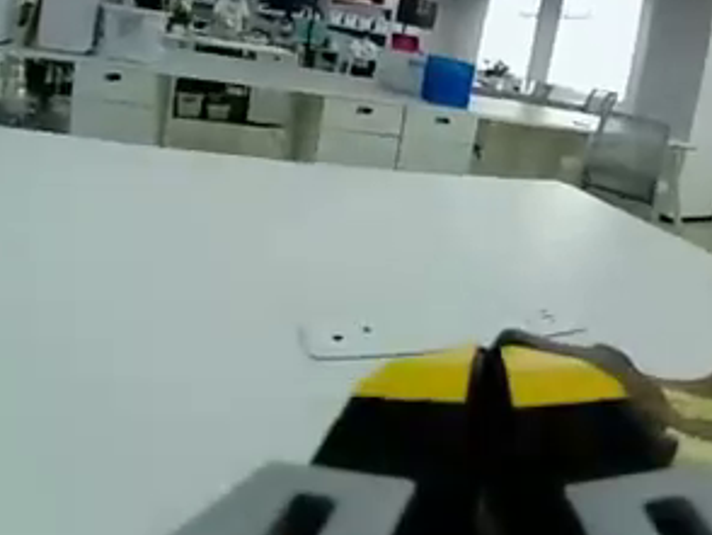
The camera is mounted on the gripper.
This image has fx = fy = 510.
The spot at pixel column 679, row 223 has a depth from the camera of 145.5 in.
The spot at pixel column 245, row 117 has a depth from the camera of 183.1 in.
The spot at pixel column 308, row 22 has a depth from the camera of 206.5 in.
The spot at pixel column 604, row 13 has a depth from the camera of 189.9 in.
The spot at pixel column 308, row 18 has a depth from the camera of 206.4 in.
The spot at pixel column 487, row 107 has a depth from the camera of 112.8 in.
